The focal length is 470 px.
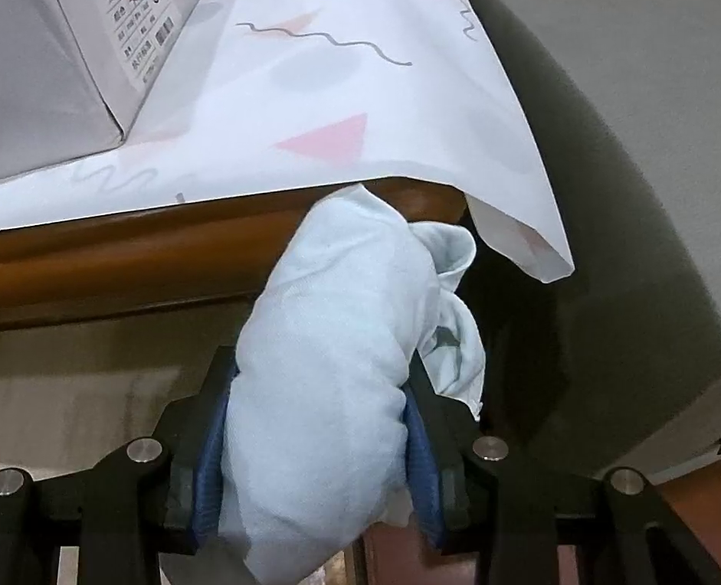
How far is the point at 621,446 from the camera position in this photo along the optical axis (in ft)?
0.627

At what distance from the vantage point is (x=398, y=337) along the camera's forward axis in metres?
0.103

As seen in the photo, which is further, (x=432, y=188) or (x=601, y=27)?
(x=601, y=27)

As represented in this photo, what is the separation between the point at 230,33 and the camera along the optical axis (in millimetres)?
183

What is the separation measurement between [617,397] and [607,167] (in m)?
0.103

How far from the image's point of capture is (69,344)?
355mm

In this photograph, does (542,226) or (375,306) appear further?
(542,226)

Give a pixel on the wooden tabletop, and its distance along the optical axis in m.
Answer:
[28, 266], 0.129 m

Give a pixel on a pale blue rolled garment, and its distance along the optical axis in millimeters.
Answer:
(334, 371), 92 millimeters

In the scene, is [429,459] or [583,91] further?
[583,91]

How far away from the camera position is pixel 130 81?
0.472 ft

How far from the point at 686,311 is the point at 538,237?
64 millimetres

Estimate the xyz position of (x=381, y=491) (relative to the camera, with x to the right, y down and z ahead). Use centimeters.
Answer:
(0.5, 4.1, 9.1)

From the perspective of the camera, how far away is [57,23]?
3.92 inches

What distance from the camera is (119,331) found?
14.16 inches

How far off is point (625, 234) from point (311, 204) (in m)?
0.134

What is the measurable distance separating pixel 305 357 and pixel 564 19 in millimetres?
269

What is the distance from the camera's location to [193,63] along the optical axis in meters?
0.170

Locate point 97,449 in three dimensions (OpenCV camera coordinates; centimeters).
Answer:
(-19.3, 12.4, 30.4)
